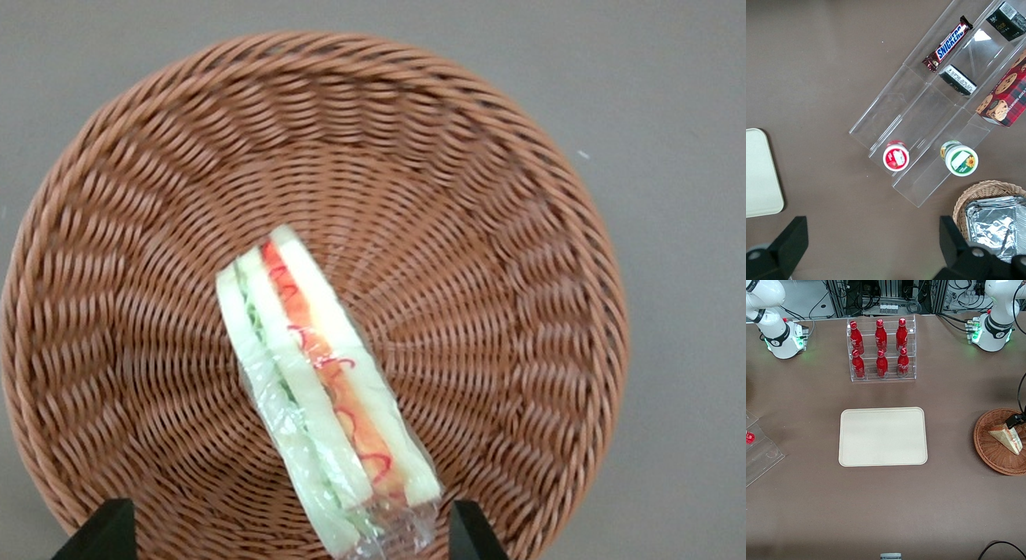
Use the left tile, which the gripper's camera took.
Which way should the end effector shift to line up with the basket located at 151,206, left or right? Answer: Left
relative position of the sandwich located at 320,400 wrt fingertips in gripper coords
A rough figure will do. Answer: 0 inches to the right, 1 inch up, 2 inches forward
How far away along the pointing direction is the basket located at 151,206 from the gripper fingertips? A rough figure will do. Answer: 5 inches
Gripper vs the basket located at 151,206 in the camera picture: move up or move down to point straight at it? Answer: Up
